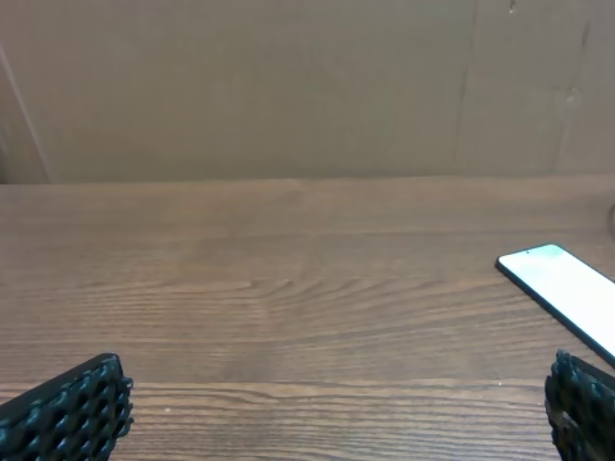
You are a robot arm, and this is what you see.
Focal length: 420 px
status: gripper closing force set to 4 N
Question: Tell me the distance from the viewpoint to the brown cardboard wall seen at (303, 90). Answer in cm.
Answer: 57.9 centimeters

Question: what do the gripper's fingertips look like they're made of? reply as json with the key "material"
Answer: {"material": "black textured rubber or plastic"}

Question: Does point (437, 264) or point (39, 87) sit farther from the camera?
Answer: Point (39, 87)

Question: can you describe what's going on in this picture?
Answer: a gripper with two black, bumpy fingers is over a mostly empty brown wood-grain surface. a flat, pale-topped thing with a dark edge, maybe a phone, lies on the right and is partly cut off. a plain beige-brown panel or wall stands behind it all.

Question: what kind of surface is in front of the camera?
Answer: a brown wood-grain tabletop

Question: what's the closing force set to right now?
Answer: the closing force is set to 4 N.

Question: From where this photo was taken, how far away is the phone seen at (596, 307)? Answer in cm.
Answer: 33.5 centimeters

